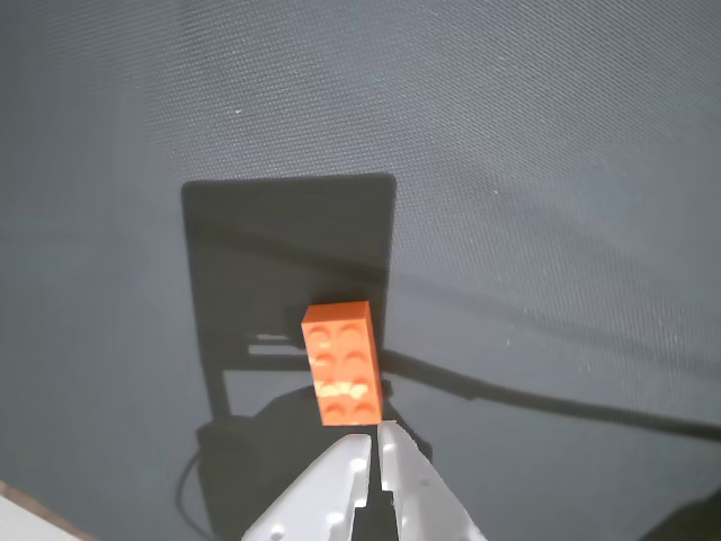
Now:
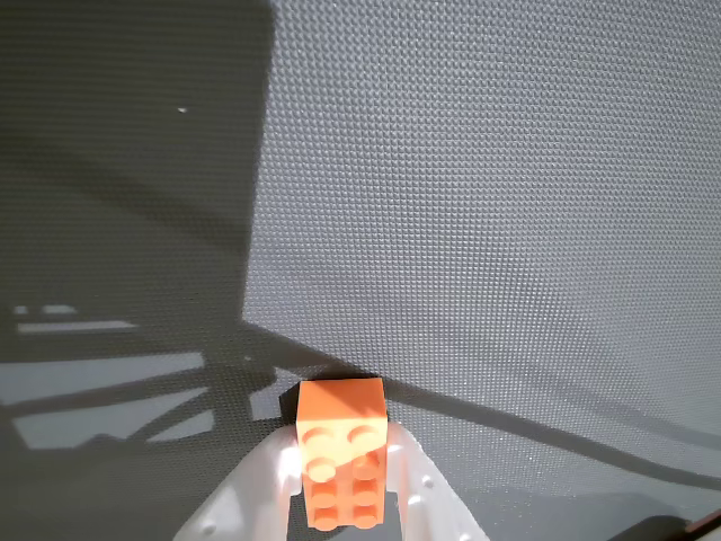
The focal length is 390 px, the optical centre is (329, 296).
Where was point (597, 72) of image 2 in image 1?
out of view
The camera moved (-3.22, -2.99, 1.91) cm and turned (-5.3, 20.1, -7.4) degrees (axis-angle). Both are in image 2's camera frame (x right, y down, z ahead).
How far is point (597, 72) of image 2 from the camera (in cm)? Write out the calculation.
Same point in image 1: out of view, so can't triangulate
Estimated depth ≈ 6.9 cm
